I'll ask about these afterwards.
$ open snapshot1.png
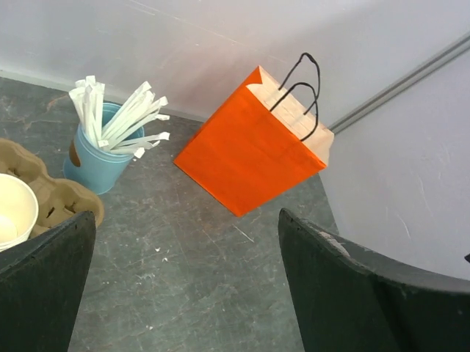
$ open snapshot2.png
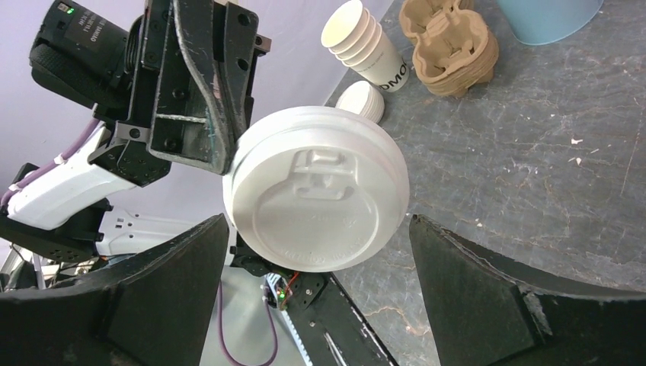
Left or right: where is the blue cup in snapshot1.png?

left

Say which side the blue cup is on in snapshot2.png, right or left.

right

